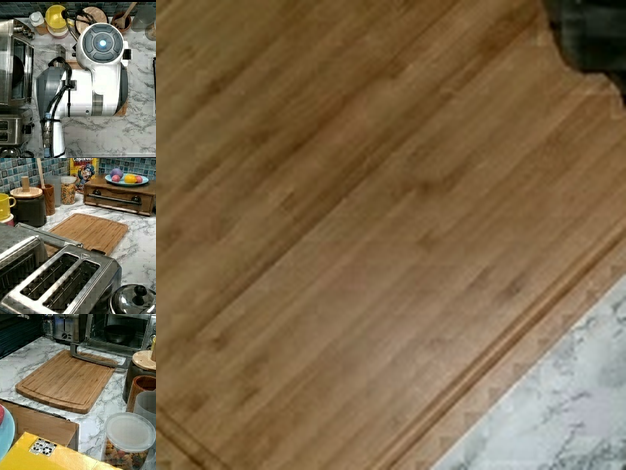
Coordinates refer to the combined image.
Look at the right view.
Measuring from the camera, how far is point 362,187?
51.3cm

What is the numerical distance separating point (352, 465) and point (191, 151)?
0.620 feet

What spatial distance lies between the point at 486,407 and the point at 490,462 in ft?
0.11

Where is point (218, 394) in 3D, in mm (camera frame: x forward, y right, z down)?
(507, -90, 85)

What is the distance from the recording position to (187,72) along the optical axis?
527 mm

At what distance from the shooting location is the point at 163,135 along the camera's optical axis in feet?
1.72

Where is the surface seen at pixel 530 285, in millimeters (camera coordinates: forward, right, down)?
(502, 75, 27)

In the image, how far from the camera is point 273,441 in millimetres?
503

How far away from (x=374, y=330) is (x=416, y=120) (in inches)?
4.58

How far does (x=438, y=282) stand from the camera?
0.51m

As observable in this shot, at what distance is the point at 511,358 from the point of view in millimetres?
499

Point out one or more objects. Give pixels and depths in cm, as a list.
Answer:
- wooden board (318, 221): 51.2 cm

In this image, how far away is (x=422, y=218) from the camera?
50.9 cm

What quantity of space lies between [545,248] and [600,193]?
0.140ft

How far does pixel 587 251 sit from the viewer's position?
50.2 centimetres
